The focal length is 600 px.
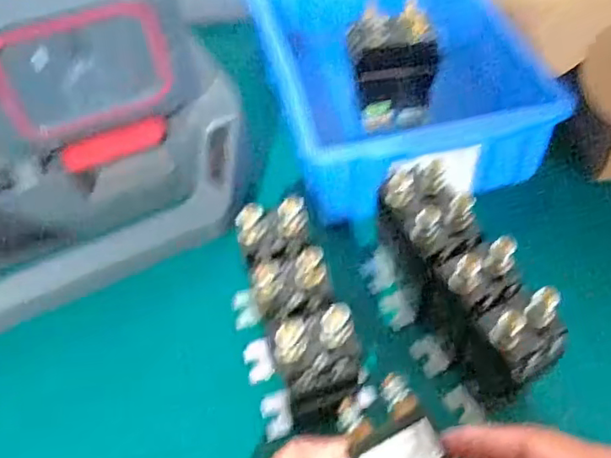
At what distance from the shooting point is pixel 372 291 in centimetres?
37.3

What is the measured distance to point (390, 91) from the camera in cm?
44.8

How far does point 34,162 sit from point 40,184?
1.3 centimetres

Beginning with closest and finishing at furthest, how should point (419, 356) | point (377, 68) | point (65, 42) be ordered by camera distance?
point (65, 42), point (419, 356), point (377, 68)

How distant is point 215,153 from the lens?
370 mm

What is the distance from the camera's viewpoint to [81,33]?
0.308 metres

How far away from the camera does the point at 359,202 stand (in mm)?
383

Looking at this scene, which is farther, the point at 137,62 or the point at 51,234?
the point at 51,234

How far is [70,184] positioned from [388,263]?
191mm

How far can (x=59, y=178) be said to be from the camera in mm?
359

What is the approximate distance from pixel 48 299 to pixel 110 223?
0.177 ft

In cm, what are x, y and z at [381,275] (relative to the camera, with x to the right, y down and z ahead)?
(4.8, 2.9, 37.2)

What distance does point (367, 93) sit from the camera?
0.445m

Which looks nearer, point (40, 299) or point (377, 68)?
point (40, 299)

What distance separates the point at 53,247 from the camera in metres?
0.366

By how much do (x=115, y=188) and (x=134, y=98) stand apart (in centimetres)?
6.1

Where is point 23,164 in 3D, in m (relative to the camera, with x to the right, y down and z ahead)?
(-0.151, -0.036, 0.349)

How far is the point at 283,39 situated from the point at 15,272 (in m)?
0.270

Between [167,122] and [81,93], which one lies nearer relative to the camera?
[81,93]

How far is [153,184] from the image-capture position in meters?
0.381

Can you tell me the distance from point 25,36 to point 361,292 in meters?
0.223

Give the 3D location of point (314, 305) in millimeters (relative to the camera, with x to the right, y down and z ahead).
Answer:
(5, 36, 286)

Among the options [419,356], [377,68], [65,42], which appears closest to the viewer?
[65,42]
